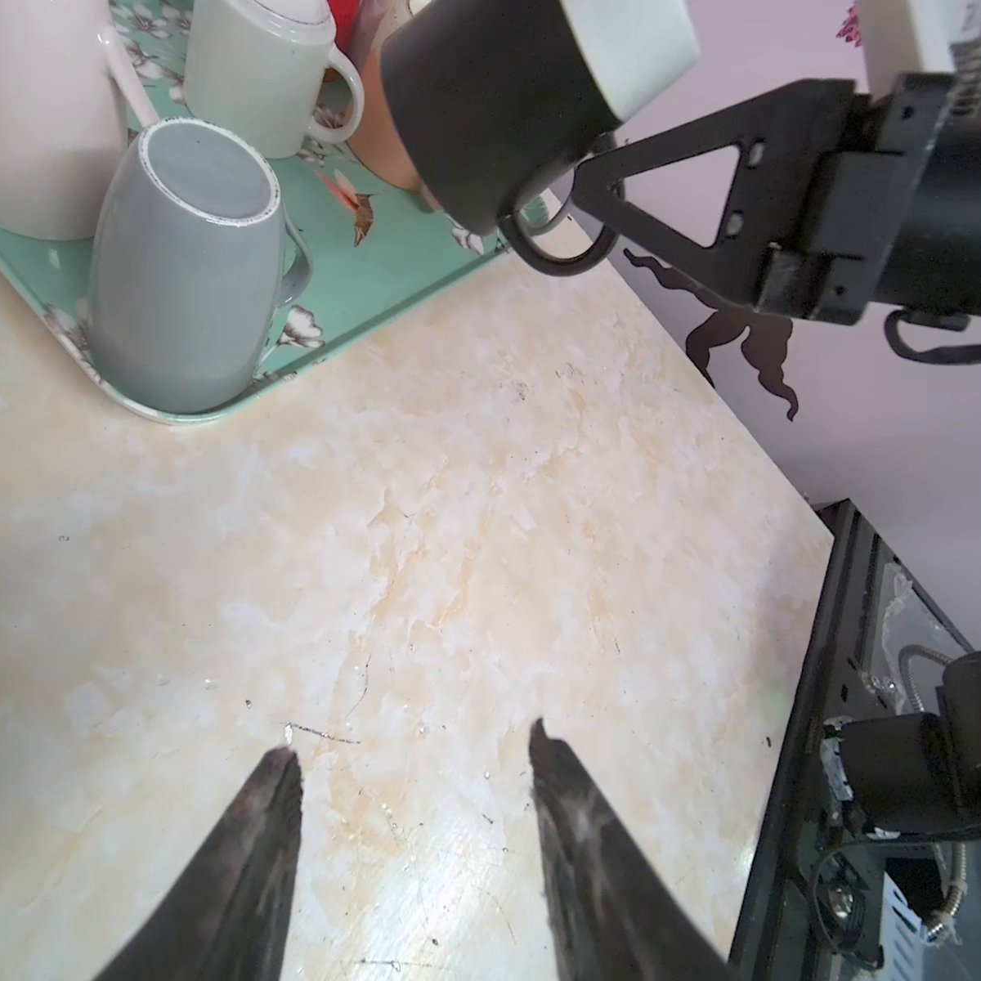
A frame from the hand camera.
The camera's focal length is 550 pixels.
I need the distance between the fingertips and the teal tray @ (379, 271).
348 mm
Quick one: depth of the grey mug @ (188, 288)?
213 mm
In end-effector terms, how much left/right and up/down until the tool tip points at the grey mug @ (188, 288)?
85 mm to the left / 50 mm up
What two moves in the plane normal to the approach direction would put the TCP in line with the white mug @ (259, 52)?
87 mm to the left / 148 mm up
